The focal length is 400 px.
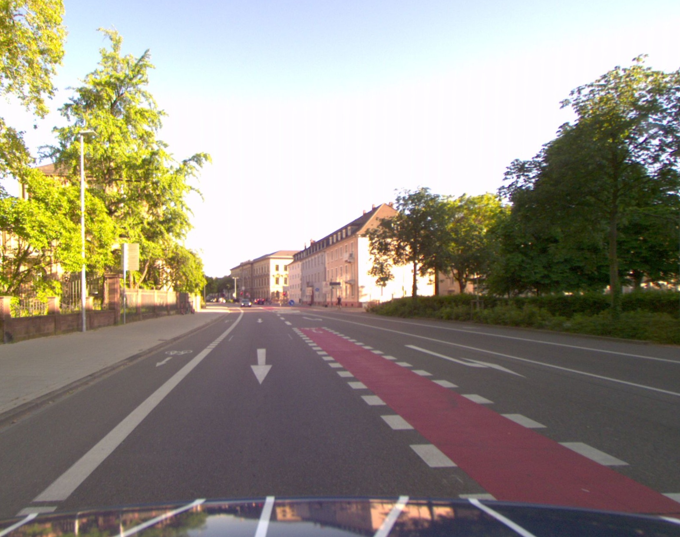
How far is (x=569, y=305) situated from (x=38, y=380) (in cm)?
2713

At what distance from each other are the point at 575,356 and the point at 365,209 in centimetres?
6529

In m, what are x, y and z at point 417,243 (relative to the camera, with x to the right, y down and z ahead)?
(5.79, -1.87, 33.61)

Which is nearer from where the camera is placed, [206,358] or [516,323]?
[206,358]

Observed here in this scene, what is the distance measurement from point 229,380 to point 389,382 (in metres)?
3.12

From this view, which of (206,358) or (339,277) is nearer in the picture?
(206,358)

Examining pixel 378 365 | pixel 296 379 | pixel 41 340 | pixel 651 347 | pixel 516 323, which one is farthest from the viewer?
pixel 516 323

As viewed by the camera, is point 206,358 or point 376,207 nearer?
point 206,358

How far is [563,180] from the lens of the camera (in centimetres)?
1833

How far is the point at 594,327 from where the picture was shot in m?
17.2

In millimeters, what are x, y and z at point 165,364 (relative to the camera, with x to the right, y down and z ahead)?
(-4486, 2426, 9292)

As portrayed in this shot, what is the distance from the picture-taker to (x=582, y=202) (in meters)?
16.8

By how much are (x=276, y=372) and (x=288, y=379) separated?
0.79 m

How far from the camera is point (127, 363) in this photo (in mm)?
9006

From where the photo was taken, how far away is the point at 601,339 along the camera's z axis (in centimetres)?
1614

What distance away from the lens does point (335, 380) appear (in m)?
7.68

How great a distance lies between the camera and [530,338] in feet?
55.5

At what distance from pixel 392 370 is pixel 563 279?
24.5 meters

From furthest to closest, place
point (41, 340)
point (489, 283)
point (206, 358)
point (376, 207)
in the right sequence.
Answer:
1. point (376, 207)
2. point (489, 283)
3. point (41, 340)
4. point (206, 358)

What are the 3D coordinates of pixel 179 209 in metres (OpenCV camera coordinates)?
(-12.15, -4.48, 28.33)

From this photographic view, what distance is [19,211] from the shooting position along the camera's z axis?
529 inches

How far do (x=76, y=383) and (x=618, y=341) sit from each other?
55.4 feet

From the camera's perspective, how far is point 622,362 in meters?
10.9
